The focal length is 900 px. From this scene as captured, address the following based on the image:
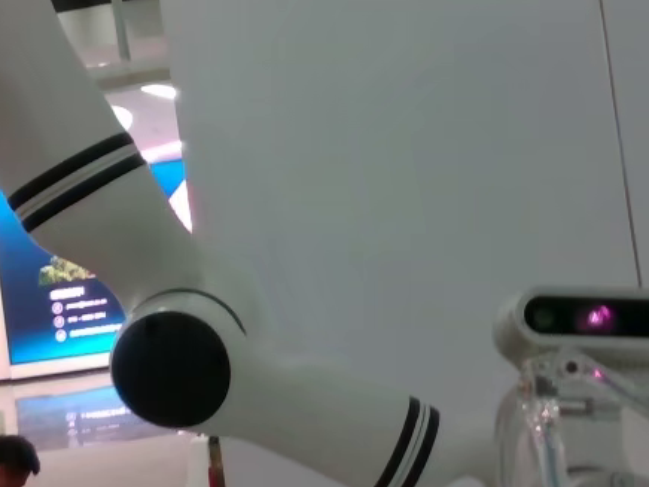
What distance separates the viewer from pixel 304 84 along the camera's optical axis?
0.785 m

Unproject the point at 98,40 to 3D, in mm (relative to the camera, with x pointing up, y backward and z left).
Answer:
(864, -3870, 959)

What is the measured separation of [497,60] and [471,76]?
26 mm

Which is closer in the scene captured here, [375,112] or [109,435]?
[375,112]

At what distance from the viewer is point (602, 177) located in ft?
2.370

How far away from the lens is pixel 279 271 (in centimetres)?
80.0

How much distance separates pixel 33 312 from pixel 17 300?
0.118 metres

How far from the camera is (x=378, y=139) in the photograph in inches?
30.28

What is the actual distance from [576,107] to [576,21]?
70mm

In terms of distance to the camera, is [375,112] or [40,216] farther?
[375,112]

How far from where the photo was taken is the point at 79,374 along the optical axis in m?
5.052

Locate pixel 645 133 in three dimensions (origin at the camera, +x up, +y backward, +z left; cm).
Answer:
(8.8, -71.4, -25.7)

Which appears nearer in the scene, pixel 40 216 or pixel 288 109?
pixel 40 216

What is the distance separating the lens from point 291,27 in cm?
78.7

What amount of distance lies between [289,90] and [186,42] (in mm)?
107

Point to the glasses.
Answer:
(545, 480)

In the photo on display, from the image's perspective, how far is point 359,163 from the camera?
0.775m

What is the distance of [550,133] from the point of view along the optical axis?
2.399 feet
